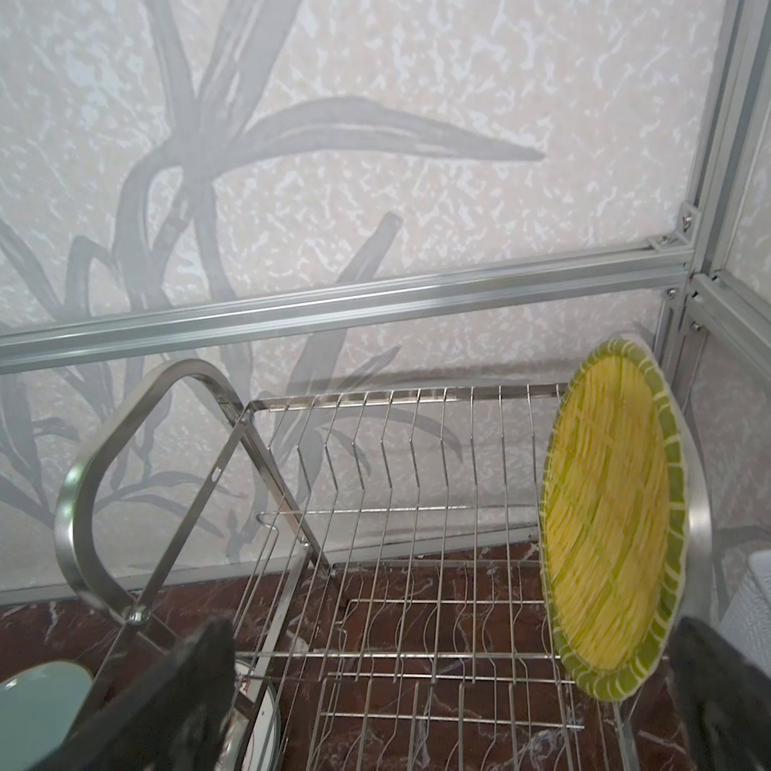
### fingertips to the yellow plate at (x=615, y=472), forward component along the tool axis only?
14.4 cm

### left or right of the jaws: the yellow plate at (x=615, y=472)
right

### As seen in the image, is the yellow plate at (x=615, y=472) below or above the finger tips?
above

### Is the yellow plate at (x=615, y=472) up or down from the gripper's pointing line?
down

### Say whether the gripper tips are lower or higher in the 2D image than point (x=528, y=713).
higher

